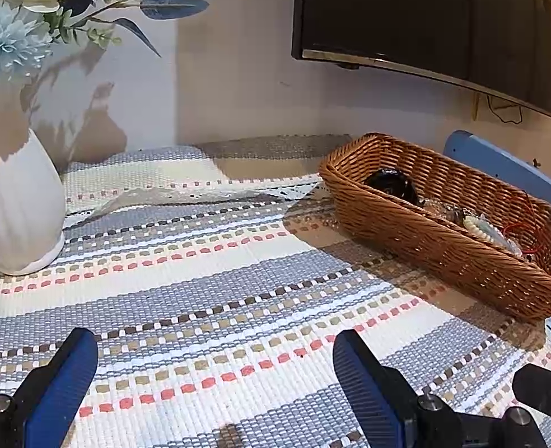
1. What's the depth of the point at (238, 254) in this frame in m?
In this image, the depth of the point at (238, 254) is roughly 0.298 m.
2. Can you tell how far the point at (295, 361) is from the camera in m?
Along the camera's viewing axis, the point at (295, 361) is 0.211 m out.
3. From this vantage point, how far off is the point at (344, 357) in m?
Seen from the camera, the point at (344, 357) lies at a depth of 0.108 m.
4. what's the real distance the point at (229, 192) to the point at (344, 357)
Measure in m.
The point at (344, 357) lies at a distance from the point at (229, 192) of about 0.281 m.
